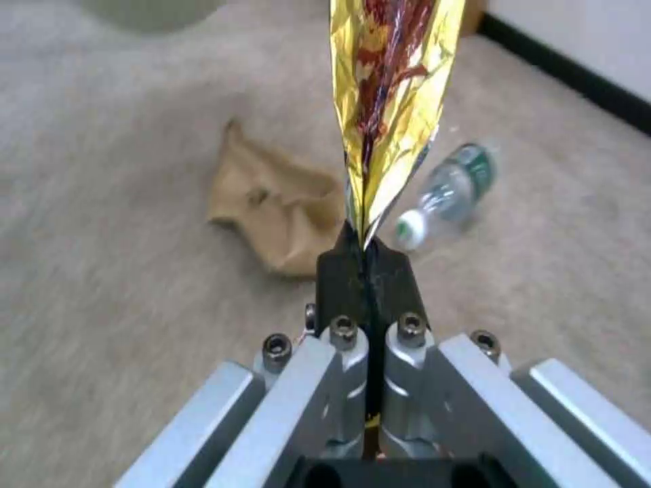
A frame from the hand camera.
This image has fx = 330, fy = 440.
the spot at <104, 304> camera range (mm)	280
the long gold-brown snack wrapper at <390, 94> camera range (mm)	113
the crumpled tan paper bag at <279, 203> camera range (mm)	321
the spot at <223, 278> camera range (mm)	317
